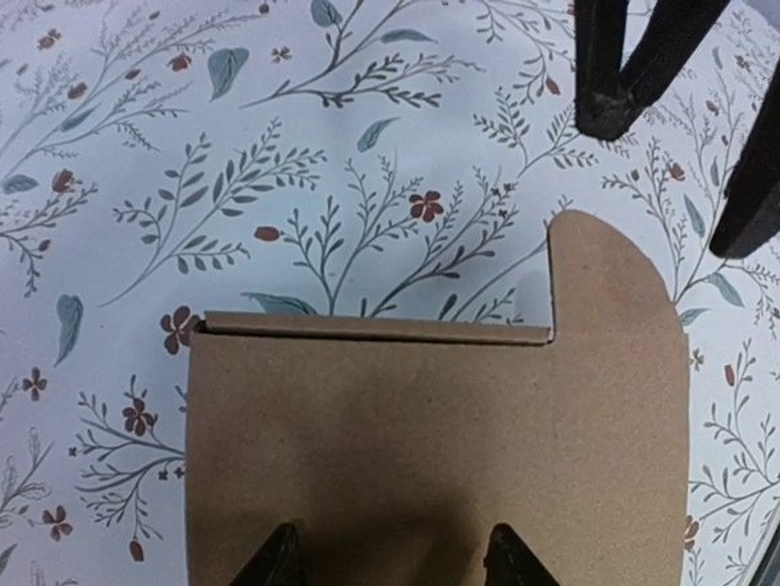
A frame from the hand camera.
Operator: Let me know the depth of the cardboard at (399, 437).
A: 15.0 centimeters
B: 10.3 centimeters
Robot: B: 10.3 centimeters
Operator: what's the side-to-side gap from the fingers to the cardboard at (399, 437)
Robot: Right 0.1 centimeters
Operator: What's the tool-frame vertical offset between the gripper's line and the cardboard at (399, 437)?
Robot: Up 1.7 centimeters
